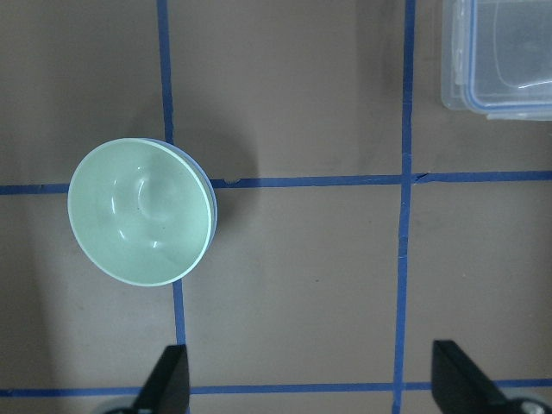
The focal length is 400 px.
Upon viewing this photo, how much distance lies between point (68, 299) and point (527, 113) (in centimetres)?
49.4

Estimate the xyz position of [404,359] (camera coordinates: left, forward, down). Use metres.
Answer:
(-0.139, 0.452, 0.176)

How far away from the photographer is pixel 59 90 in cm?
40.4

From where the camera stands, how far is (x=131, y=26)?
0.393 m

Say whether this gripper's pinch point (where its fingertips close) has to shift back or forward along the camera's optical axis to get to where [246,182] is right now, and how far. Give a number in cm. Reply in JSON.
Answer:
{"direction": "forward", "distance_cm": 26.1}

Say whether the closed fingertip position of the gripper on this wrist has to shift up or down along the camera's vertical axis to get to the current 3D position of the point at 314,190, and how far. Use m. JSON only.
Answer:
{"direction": "up", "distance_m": 0.075}

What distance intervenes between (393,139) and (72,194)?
0.315 meters

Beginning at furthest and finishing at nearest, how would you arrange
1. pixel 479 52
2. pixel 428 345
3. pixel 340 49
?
1. pixel 428 345
2. pixel 340 49
3. pixel 479 52

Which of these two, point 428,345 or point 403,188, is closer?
point 403,188

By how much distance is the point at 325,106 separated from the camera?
16.03 inches

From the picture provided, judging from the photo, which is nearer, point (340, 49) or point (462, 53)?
point (462, 53)

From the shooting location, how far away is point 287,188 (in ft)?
1.382

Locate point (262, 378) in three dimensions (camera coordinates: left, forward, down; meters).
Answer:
(0.021, 0.458, 0.200)

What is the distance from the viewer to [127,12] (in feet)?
1.284

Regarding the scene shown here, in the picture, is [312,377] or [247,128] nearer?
[247,128]

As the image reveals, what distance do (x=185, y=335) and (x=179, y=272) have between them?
11.0 cm

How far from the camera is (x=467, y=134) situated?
1.347 feet

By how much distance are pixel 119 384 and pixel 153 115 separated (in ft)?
1.012

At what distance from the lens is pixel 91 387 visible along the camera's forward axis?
45.9cm

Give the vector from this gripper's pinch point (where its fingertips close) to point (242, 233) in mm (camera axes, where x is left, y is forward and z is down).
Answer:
(52, 271, -29)

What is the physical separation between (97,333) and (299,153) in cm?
30.2

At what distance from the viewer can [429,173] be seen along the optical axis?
41.7cm

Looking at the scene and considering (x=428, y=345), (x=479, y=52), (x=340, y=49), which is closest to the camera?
(x=479, y=52)

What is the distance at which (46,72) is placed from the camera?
401 mm

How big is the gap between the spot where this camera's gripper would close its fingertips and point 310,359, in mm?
317

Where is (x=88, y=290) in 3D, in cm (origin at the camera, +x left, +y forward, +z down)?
(21.4, 44.1, 9.5)

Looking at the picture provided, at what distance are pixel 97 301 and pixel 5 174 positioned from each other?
0.544ft
